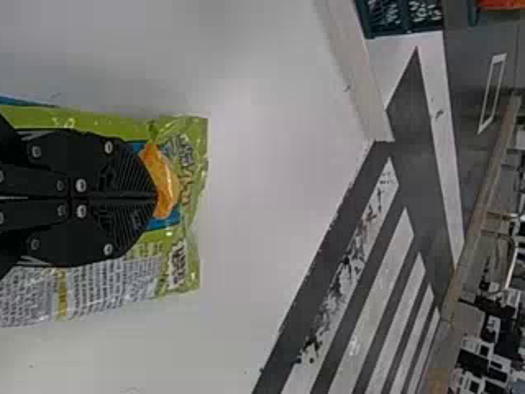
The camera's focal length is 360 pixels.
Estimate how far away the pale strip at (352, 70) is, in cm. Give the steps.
True span ≈ 4.6 cm
Opposite edges: (341, 74), (370, 65)
Span in the image = √((370 - 341)² + (74 - 65)²) = 30 px
Distance from the camera = focal length × true span / span in the image = 360 × 4.6 / 30 = 55.2 cm
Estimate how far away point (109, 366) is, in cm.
33.1
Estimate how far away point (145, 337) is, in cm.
35.7
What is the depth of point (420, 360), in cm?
513.2
